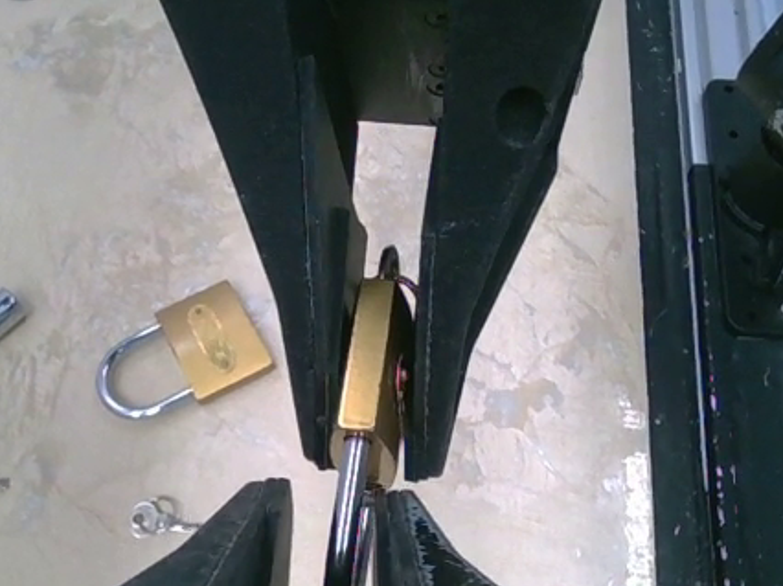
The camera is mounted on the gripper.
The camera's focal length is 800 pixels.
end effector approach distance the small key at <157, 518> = 157mm
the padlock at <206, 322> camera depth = 482mm
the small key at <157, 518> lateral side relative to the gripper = left
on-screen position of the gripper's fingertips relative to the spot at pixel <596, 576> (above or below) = above
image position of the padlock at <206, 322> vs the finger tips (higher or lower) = higher
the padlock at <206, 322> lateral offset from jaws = left 92mm
